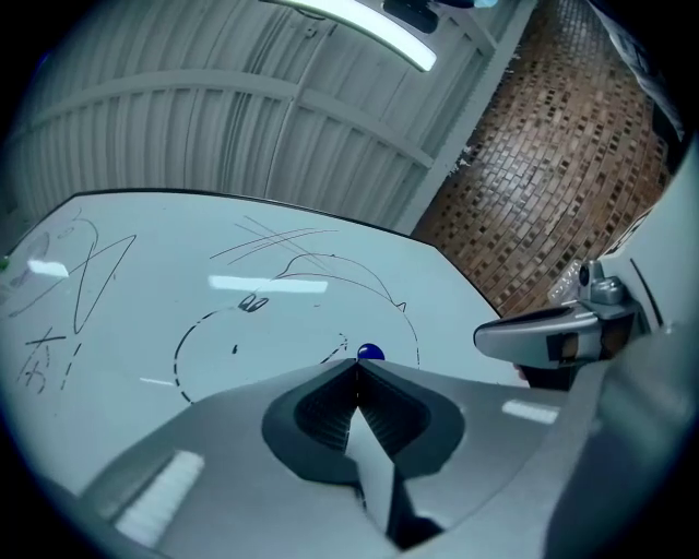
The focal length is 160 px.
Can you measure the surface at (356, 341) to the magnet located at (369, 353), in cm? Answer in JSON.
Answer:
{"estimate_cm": 2.0}
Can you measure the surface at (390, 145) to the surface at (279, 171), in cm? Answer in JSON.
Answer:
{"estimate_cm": 102.4}
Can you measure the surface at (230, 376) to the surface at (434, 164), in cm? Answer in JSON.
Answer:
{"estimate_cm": 189.9}
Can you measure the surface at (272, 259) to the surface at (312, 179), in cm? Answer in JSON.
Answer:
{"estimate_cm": 144.1}
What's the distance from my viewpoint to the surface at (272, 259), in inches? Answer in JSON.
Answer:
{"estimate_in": 8.0}
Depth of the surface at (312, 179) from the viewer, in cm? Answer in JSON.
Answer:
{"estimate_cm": 133.4}
